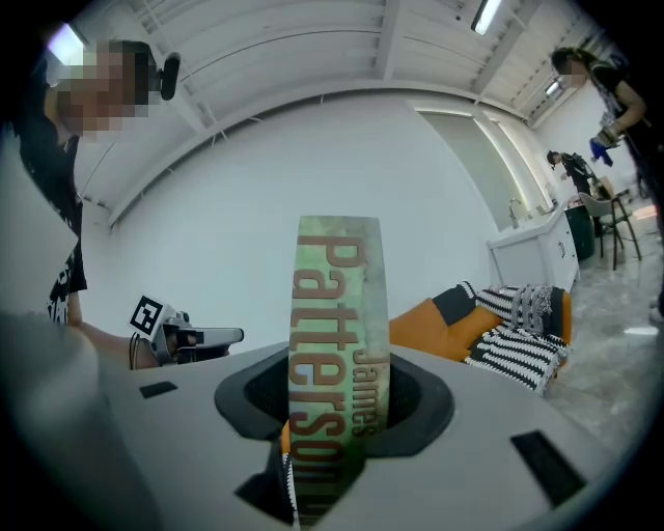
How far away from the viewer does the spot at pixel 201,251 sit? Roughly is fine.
Approx. 0.98 meters
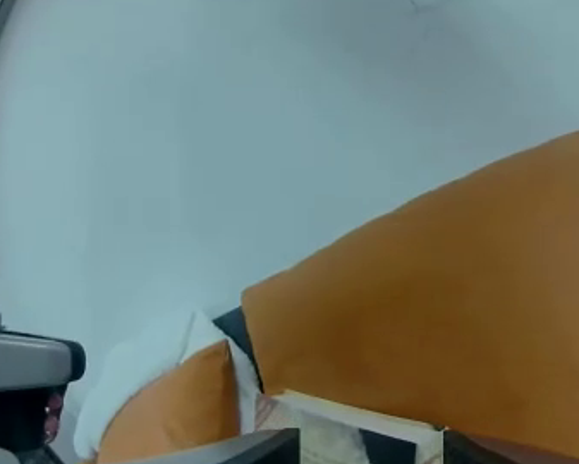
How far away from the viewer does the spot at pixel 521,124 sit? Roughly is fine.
Approx. 0.26 meters
